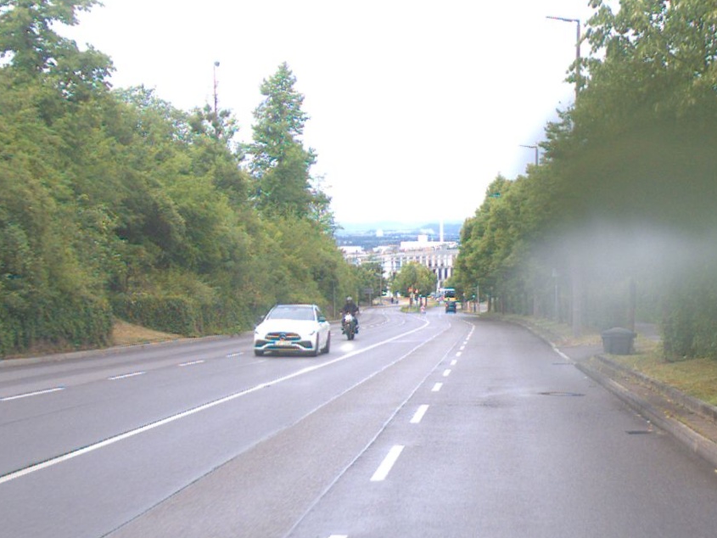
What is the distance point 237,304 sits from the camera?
62658mm

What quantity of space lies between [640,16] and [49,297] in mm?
20842

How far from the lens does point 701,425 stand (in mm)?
15698

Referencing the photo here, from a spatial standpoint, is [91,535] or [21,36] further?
[21,36]

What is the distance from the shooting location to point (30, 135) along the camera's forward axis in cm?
3943

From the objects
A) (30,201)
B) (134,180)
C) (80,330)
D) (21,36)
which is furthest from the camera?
(134,180)

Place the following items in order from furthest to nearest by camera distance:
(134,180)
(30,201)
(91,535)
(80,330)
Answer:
(134,180)
(80,330)
(30,201)
(91,535)

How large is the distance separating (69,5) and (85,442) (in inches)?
1339

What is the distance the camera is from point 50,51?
155ft

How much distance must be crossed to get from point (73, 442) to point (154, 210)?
38.7 metres

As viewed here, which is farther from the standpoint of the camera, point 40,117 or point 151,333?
point 151,333

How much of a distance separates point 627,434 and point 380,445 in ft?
10.5

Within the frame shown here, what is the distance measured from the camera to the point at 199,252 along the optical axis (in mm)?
56678

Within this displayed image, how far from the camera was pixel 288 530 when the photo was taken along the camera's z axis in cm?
960

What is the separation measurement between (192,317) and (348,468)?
3992cm

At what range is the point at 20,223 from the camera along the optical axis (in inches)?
1351

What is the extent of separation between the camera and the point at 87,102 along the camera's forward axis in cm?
4721

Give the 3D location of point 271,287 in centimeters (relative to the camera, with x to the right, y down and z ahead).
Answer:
(-478, 97, 7699)

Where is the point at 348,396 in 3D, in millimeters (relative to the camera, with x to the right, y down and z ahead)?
(-163, 2052, 23289)

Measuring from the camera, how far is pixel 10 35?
46.4 metres

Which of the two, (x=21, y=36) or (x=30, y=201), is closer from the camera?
(x=30, y=201)

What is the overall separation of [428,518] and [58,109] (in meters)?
37.8

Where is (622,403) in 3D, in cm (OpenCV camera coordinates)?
(425, 207, 2174)
